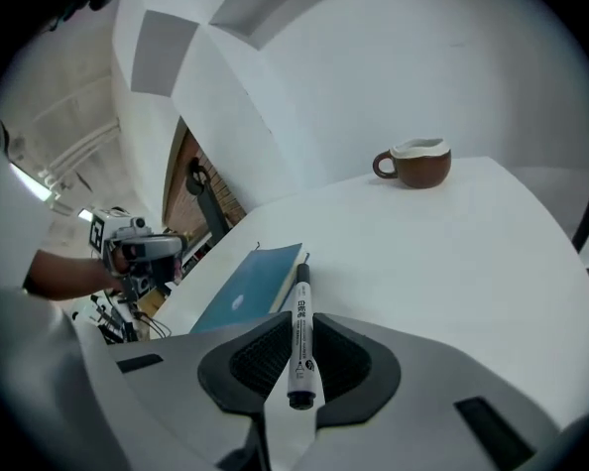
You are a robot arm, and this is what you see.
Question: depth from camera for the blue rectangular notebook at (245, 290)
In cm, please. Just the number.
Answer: 21.6

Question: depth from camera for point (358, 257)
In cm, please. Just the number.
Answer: 16.9

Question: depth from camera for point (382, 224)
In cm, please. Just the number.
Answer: 18.9

